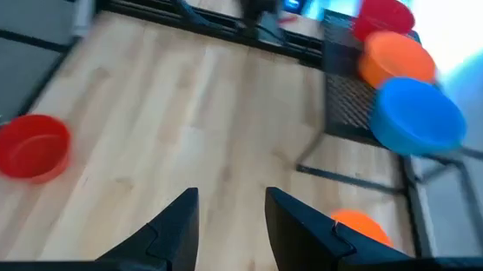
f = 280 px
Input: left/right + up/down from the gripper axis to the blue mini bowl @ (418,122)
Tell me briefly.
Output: You'd move 0.303 metres to the right and 0.048 metres down.
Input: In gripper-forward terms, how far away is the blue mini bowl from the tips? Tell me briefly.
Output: The blue mini bowl is 0.320 metres ahead.
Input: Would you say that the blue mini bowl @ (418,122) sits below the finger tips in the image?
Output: No.
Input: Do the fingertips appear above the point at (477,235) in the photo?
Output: Yes.
